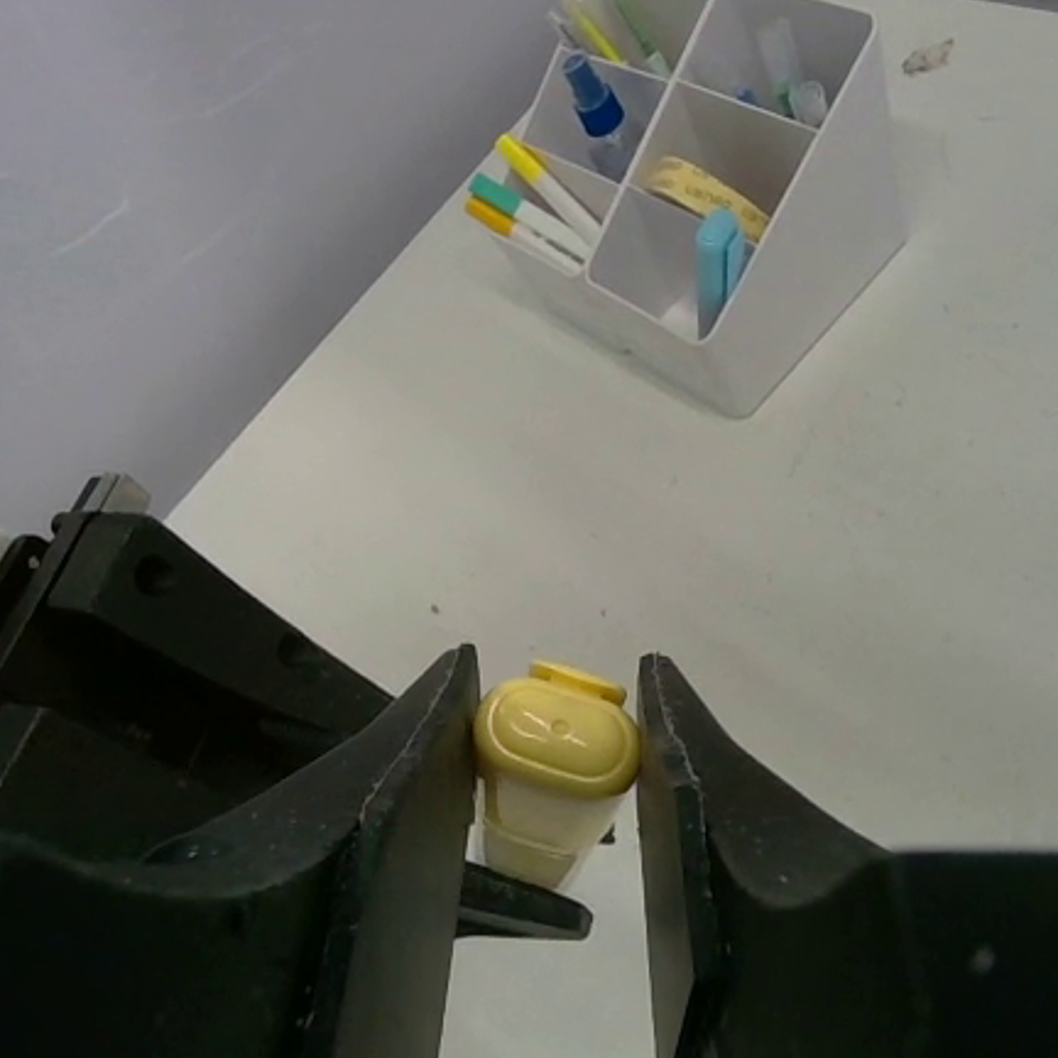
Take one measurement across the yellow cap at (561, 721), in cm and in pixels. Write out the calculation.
Physical size ≈ 1.7 cm
Edge pixels: (546, 790), (574, 669)
Size in the image = √((574 − 546)² + (790 − 669)²) = 124 px
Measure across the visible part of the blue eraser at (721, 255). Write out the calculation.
Physical size ≈ 4.9 cm
Edge pixels: (721, 209), (721, 312)
Size in the image = 312 − 209 = 103 px
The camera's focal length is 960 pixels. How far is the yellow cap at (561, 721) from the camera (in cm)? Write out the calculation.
Depth = focal length × physical size / size in the image = 960 × 1.7 / 124 = 13.2 cm
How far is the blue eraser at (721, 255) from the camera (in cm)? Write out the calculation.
Depth = focal length × physical size / size in the image = 960 × 4.9 / 103 = 45.7 cm
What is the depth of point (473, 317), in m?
0.638
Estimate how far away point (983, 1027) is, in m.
0.031
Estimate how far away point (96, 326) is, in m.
0.633
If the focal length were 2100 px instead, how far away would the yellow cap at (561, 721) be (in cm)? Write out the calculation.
Depth = focal length × physical size / size in the image = 2100 × 1.7 / 124 = 28.8 cm
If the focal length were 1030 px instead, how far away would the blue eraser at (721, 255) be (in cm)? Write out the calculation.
Depth = focal length × physical size / size in the image = 1030 × 4.9 / 103 = 49.0 cm
